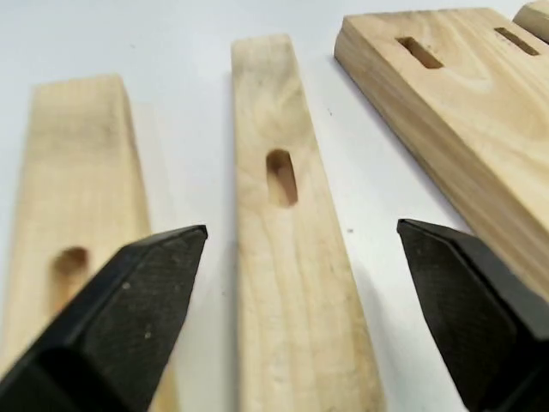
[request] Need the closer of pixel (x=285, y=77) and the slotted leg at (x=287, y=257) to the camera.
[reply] The slotted leg at (x=287, y=257) is nearer the lens.
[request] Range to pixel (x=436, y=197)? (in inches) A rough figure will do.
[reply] Looks like 6 in.
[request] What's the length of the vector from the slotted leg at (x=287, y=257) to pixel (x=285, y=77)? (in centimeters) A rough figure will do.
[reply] Looks like 11 cm.
